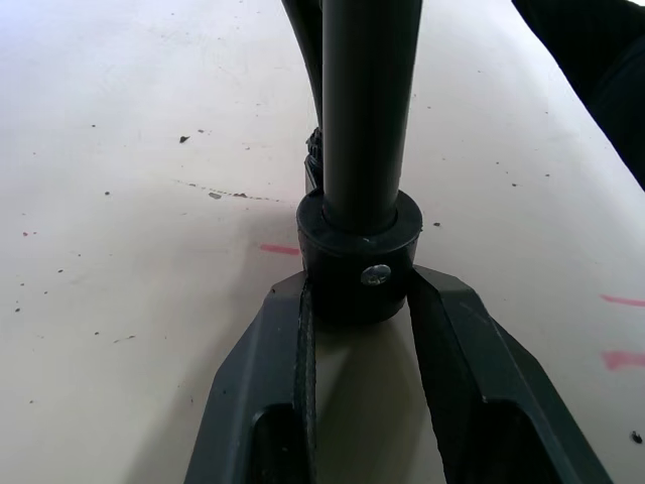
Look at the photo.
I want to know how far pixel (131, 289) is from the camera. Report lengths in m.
0.105 m.
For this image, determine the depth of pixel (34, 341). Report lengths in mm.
Close to 94 mm.
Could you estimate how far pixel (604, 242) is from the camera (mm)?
131 mm, roughly.
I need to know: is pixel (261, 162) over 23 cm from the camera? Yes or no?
No.
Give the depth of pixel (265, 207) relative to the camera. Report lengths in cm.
Around 12.9 cm.
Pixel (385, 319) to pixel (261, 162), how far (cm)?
Around 7.7 cm, point to point.
